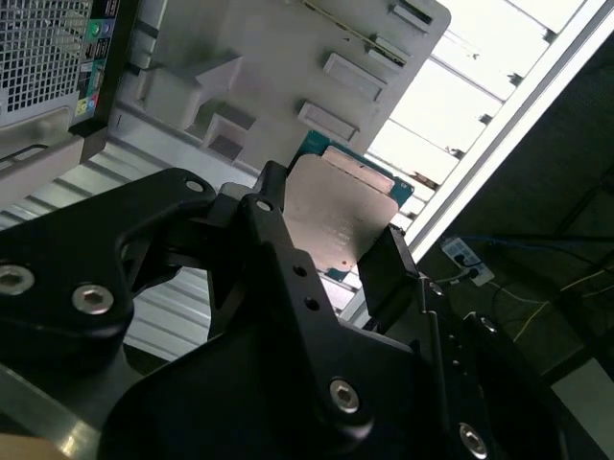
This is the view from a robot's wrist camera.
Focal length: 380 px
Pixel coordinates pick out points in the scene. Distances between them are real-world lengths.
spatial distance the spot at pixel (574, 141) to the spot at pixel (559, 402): 133.4 centimeters
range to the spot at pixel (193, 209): 10.0 centimeters
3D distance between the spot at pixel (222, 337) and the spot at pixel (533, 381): 7.9 centimeters
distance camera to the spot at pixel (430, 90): 34.7 centimeters
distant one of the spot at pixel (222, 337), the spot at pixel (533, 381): The spot at pixel (533, 381)
